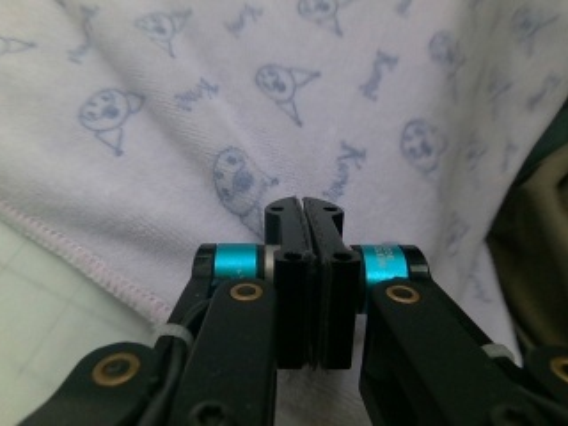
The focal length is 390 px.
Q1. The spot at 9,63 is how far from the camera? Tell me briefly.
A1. Close to 5.8 in.

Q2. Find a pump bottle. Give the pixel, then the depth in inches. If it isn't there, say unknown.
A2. unknown

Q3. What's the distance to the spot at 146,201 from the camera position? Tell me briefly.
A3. Approximately 4.9 in.

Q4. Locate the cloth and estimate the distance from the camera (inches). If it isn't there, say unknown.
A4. 197,89, 5.4 in

